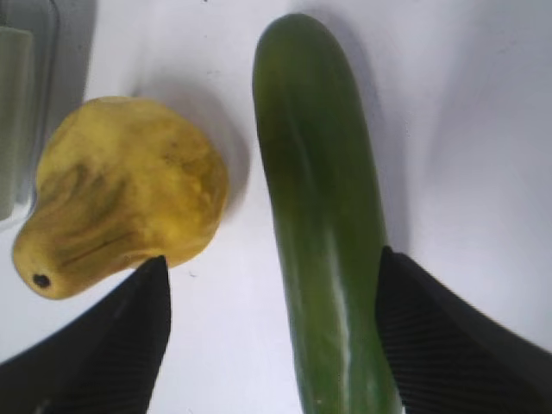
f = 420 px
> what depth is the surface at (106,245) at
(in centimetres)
13.8 centimetres from the camera.
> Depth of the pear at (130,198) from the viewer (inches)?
I'd estimate 5.7 inches.
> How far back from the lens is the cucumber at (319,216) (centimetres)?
Its depth is about 14.5 centimetres.
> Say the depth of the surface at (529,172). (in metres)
It's about 0.157 metres away.
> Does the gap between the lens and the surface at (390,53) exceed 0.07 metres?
Yes.
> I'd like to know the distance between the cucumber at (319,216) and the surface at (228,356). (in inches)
Roughly 4.3 inches.
